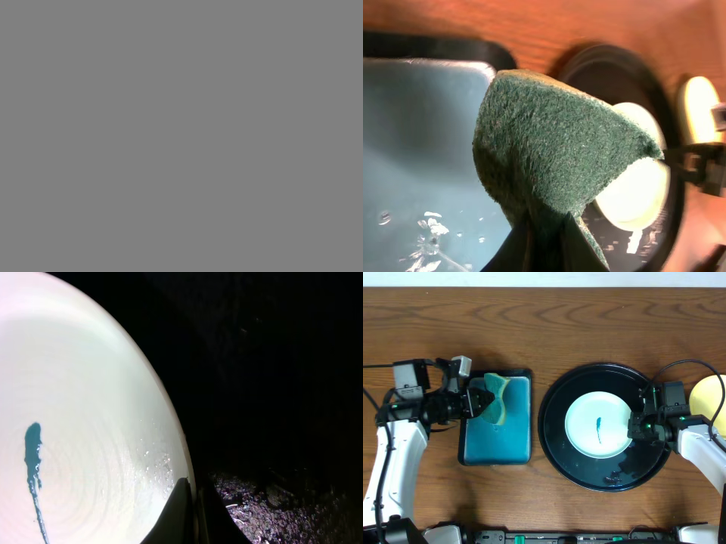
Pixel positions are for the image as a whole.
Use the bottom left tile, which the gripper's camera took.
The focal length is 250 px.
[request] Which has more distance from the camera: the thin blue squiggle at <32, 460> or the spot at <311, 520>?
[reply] The thin blue squiggle at <32, 460>
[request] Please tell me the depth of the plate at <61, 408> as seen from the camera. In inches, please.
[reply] 4.9 inches
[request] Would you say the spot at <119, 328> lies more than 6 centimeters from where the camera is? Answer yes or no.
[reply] Yes
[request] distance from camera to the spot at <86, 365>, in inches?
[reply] 4.6 inches
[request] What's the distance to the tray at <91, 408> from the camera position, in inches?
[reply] 4.7 inches
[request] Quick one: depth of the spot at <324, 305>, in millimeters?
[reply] 89 millimeters
